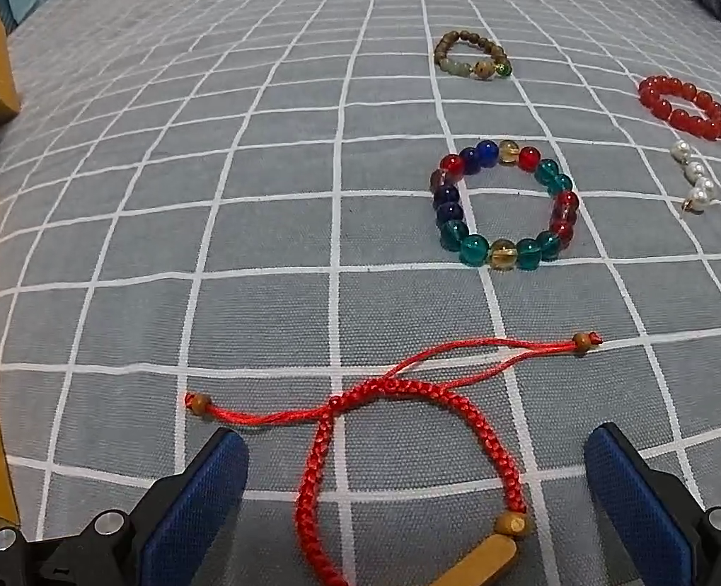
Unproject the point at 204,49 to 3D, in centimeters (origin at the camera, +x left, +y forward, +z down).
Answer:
(13.5, 30.6, -20.2)

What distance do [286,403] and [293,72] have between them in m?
0.214

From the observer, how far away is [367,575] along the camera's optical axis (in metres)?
0.089

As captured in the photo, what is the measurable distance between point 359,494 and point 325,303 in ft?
0.198

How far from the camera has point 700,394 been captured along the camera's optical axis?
0.343ft

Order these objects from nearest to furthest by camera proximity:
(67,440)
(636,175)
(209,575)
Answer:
(209,575), (67,440), (636,175)

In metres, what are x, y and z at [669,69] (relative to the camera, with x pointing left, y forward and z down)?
(-0.258, 0.269, -0.202)

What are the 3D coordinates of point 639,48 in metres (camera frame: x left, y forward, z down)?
(-0.253, 0.301, -0.239)

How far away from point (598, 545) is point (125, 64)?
45.6cm

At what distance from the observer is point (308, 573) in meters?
0.090

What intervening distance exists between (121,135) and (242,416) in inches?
7.79

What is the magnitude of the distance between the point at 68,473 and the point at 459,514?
120mm

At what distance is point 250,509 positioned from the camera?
101mm

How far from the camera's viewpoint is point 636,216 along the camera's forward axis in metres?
0.155

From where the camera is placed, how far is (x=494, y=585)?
0.269 ft

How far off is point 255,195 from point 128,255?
58 millimetres

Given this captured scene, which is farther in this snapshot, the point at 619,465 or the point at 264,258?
the point at 264,258

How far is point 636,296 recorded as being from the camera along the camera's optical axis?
5.15 inches

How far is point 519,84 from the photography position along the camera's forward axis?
227mm

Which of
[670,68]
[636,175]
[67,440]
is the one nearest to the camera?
[67,440]

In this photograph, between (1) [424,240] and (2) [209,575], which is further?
(1) [424,240]

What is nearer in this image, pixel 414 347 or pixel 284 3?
pixel 414 347

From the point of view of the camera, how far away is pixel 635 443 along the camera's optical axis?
0.324 ft
